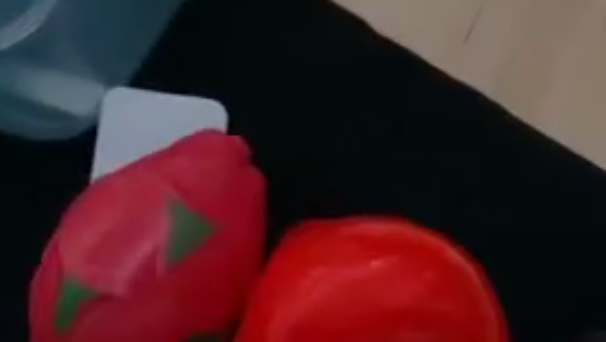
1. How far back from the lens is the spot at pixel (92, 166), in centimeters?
21.9 cm
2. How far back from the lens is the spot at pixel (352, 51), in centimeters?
23.8 cm
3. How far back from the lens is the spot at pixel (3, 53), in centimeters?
17.9 cm
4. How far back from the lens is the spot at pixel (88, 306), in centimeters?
15.5 cm
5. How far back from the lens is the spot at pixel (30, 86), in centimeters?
19.7 cm
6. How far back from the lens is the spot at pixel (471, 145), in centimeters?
21.5 cm
